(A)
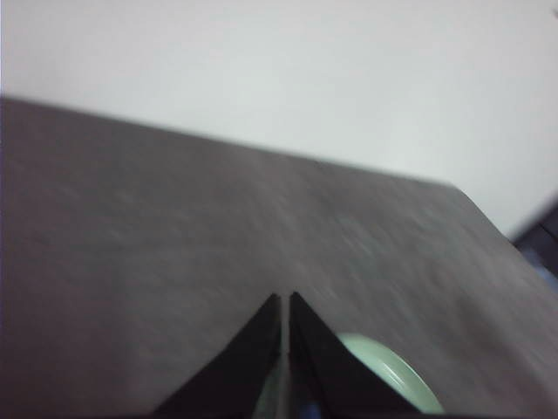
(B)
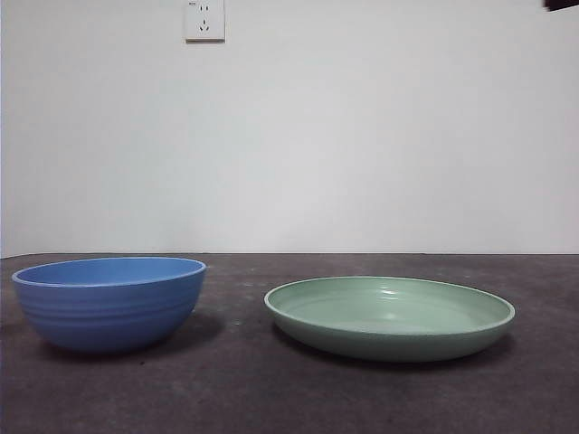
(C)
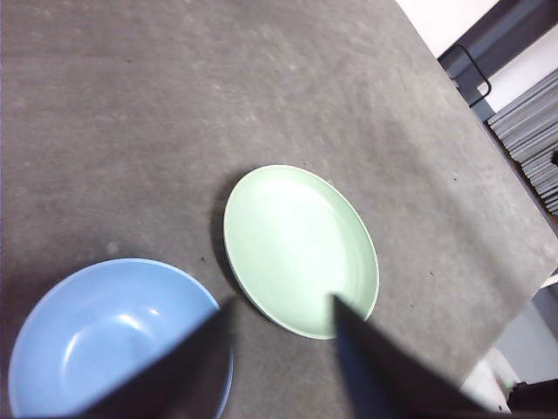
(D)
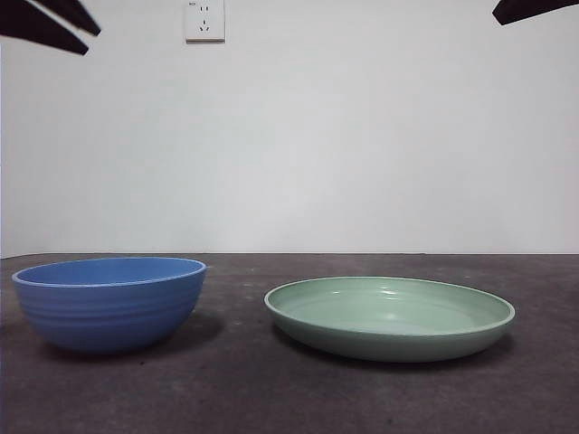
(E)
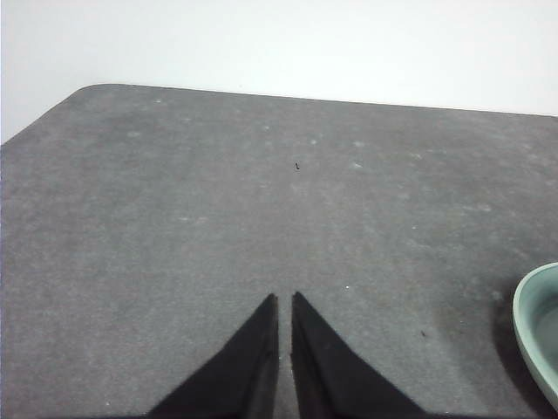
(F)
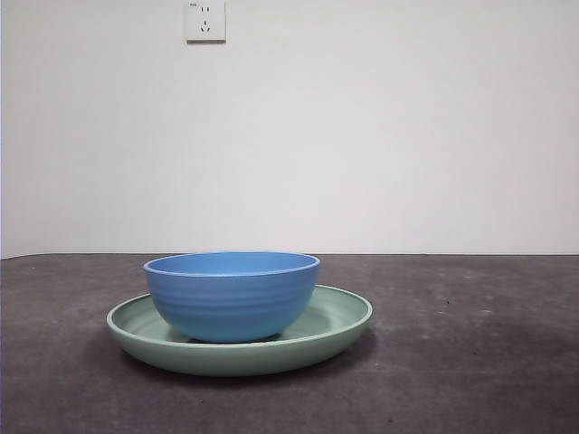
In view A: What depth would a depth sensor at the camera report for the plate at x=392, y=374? approximately 50.5 cm
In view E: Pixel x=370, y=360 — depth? approximately 25.3 cm
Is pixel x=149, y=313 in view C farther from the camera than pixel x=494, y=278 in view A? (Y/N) N
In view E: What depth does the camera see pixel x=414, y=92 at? approximately 71.4 cm
